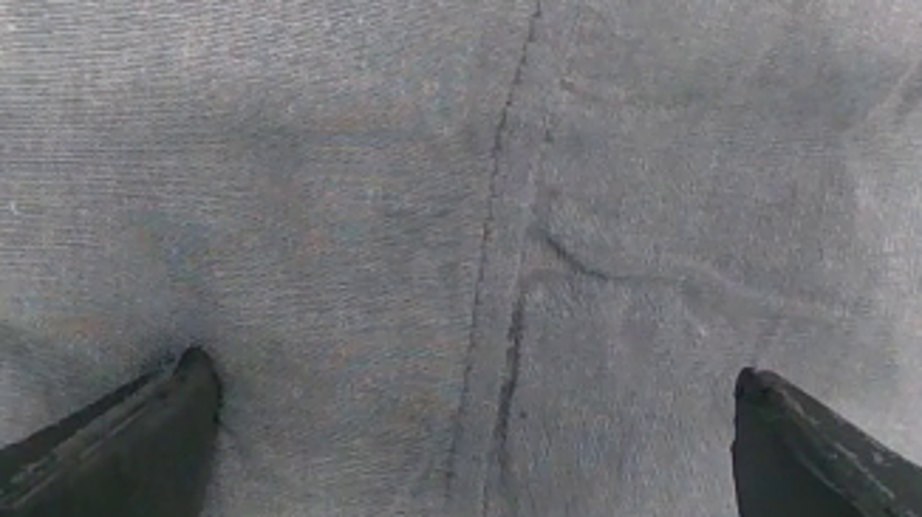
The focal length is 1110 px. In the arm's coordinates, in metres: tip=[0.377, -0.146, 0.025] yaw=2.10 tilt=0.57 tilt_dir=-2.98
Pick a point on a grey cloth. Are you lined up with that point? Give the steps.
Grey cloth: at (502, 7)
Going straight down, the gripper lands at: (457, 357)
Gap right in the picture ≈ 0.005 m
Gap up in the picture ≈ 0.049 m
Picture right, in the arm's axes = (cos(yaw), sin(yaw)) = (cos(2.10), sin(2.10)) = (-0.505, 0.863)
Picture up, in the arm's axes = (-sin(yaw), cos(yaw)) = (-0.863, -0.505)
Move = gap right * picture right + gap up * picture up = 0.005 * (-0.505, 0.863) + 0.049 * (-0.863, -0.505) = (-0.045, -0.020) m
New position = tip + move = (0.377, -0.146) + (-0.045, -0.020) = (0.332, -0.166) m
Distance to move = sqrt((-0.045)^2 + (-0.020)^2) = 0.049 m
Lined up (within 0.02 m)? 0.049 >= 0.02, so no
